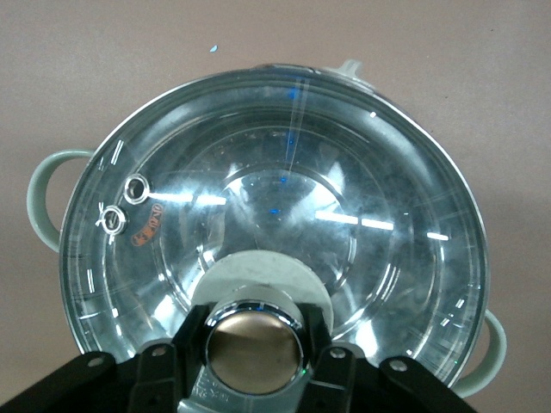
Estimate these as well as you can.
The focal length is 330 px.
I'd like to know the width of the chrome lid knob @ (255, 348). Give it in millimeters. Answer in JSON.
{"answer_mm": 37}

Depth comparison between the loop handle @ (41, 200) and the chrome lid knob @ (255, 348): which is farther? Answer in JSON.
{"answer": "loop handle"}

